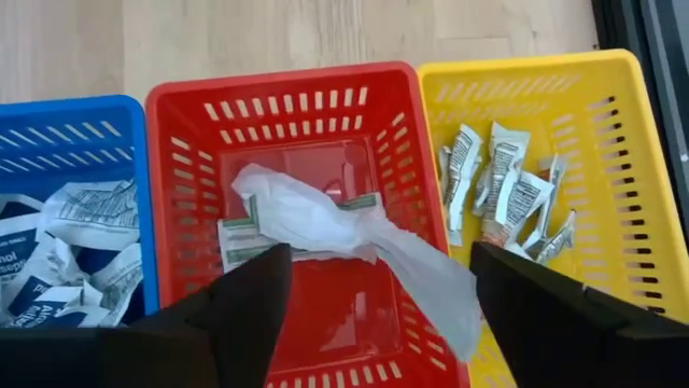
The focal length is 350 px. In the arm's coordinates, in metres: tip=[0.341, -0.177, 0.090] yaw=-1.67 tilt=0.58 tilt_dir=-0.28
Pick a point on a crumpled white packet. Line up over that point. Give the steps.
Crumpled white packet: at (322, 220)
Spot straight below the gripper: (348, 261)
Error right in the picture ≈ -0.015 m
Error up in the picture ≈ 0.020 m
Picture right, in the arm's axes = (cos(yaw), sin(yaw)) = (cos(-1.67), sin(-1.67)) = (-0.099, -0.995)
Picture up, in the arm's axes = (-sin(yaw), cos(yaw)) = (0.995, -0.099)
Move = error right × picture right + error up × picture up = -0.015 × (-0.099, -0.995) + 0.020 × (0.995, -0.099) = (0.021, 0.013) m
New position = tip + move = (0.341, -0.177) + (0.021, 0.013) = (0.362, -0.164) m
Length of the move = √(0.021² + 0.013²) = 0.025 m
Lined up to begin with (within 0.02 m)? 0.025 ≥ 0.02, so no
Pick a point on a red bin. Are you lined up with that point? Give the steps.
Red bin: at (383, 119)
Spot straight below the gripper: (348, 261)
Error right in the picture ≈ 0.015 m
Error up in the picture ≈ 0.071 m
Picture right, in the arm's axes = (cos(yaw), sin(yaw)) = (cos(-1.67), sin(-1.67)) = (-0.099, -0.995)
Picture up, in the arm's axes = (-sin(yaw), cos(yaw)) = (0.995, -0.099)
Move = error right × picture right + error up × picture up = 0.015 × (-0.099, -0.995) + 0.071 × (0.995, -0.099) = (0.069, -0.022) m
New position = tip + move = (0.341, -0.177) + (0.069, -0.022) = (0.410, -0.199) m
Length of the move = √(0.069² + (-0.022)²) = 0.072 m
Lined up (within 0.02 m)? 0.072 ≥ 0.02, so no
